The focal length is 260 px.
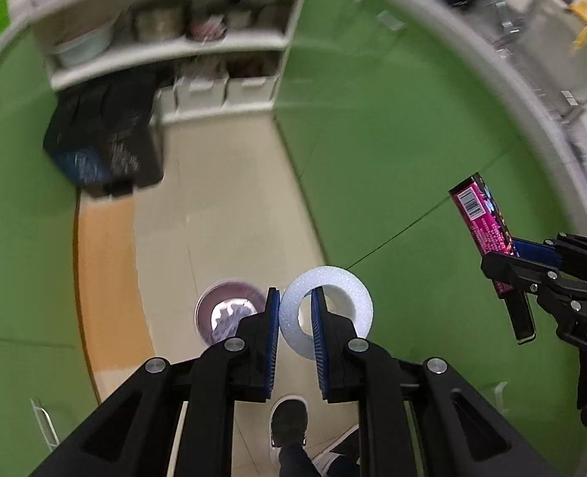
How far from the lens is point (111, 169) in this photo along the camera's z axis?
2.309ft

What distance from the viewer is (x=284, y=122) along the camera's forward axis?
3.328 feet

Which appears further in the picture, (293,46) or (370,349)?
(293,46)

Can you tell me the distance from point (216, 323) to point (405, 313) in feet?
1.734

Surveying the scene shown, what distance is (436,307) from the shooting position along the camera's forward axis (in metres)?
0.437

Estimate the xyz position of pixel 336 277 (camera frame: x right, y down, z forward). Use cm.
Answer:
(2.1, 1.9, 12.4)

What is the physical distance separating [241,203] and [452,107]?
0.784 m

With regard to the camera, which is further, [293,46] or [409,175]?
[293,46]

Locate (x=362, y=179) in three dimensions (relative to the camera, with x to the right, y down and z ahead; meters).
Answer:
(0.168, -0.142, 0.600)

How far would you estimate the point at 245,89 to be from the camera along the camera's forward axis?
936 mm

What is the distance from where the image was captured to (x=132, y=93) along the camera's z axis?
1.982ft

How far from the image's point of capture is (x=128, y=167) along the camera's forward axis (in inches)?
28.88

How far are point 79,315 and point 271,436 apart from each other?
77.4cm

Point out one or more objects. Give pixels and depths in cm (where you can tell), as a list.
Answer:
- white foam ring [334,297]
- bag [225,316]: 73.6 cm

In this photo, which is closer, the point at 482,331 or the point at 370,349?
the point at 370,349

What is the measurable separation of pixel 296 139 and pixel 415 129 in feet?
2.007

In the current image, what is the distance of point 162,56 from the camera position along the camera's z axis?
0.644m

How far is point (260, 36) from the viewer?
751mm
